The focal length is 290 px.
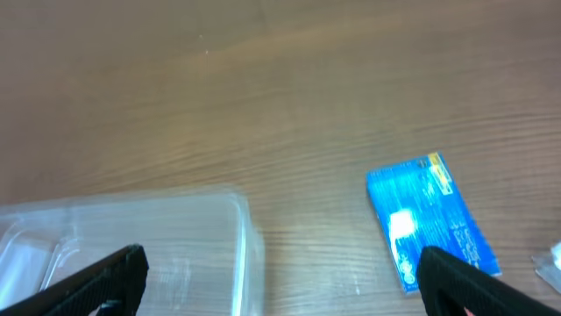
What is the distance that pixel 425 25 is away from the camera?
1.517 feet

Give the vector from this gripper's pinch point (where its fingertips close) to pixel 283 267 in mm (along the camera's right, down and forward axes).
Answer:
(6, 87, 220)

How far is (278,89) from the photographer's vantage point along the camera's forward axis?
1.522ft

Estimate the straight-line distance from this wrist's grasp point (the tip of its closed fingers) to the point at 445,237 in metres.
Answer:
0.23

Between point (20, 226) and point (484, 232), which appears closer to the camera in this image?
point (484, 232)

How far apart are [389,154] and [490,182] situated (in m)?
0.11

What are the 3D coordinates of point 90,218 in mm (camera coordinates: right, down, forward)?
(-276, 90, 416)

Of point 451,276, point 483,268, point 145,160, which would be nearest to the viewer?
point 451,276

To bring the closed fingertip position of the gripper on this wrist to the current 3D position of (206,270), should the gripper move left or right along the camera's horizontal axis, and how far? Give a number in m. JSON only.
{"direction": "left", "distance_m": 0.084}

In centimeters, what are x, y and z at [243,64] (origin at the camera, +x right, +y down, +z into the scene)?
(-6.4, -16.9, 52.1)

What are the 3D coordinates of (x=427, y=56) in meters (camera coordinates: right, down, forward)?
(0.226, -0.152, 0.428)

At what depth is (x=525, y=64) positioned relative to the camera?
1.243 feet

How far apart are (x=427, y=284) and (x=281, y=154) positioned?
313 millimetres

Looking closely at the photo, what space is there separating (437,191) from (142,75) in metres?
0.57

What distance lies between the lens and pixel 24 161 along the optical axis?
1.714 feet

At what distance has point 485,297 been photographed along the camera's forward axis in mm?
64

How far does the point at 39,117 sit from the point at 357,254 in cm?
68.0

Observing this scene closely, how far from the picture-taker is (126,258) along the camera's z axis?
0.275ft

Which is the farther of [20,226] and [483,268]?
[20,226]

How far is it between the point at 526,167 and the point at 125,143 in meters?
0.56

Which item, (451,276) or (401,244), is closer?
(451,276)

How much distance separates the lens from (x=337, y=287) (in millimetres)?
292

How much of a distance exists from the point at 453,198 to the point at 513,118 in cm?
15.7

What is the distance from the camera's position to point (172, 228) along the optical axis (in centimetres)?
37.4

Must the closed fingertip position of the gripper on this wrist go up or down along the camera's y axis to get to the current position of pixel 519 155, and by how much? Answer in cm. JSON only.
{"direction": "up", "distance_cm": 3.6}

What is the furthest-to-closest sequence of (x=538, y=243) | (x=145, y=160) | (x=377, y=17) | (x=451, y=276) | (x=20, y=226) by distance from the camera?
(x=377, y=17) → (x=145, y=160) → (x=20, y=226) → (x=538, y=243) → (x=451, y=276)

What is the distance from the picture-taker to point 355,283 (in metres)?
0.29
